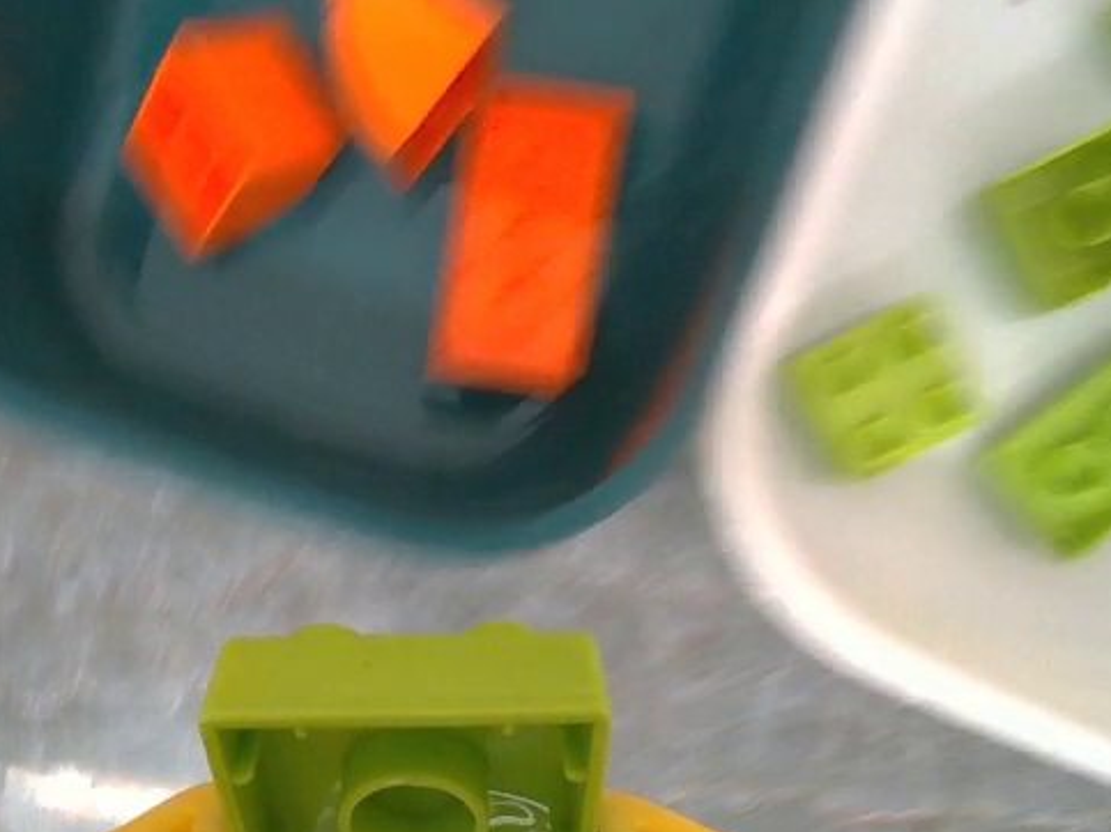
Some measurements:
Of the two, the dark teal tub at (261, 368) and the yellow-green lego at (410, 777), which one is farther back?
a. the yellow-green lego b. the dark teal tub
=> b
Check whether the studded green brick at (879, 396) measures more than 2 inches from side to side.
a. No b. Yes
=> a
